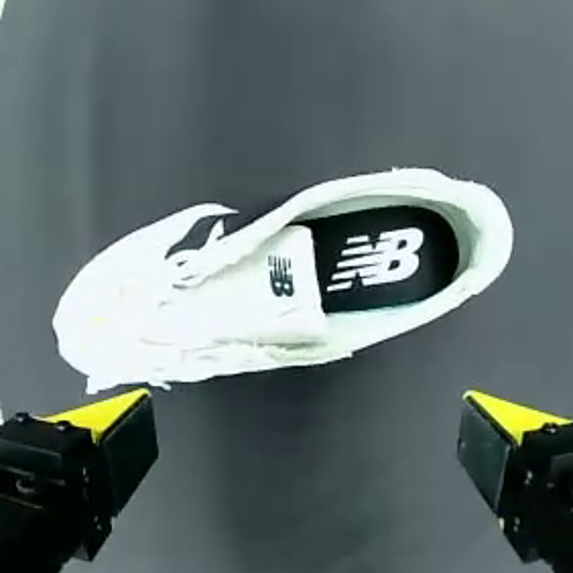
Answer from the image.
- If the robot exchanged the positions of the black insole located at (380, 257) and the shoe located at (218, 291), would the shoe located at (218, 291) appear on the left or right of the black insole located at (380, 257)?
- right
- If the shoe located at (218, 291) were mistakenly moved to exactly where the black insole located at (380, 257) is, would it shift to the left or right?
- right
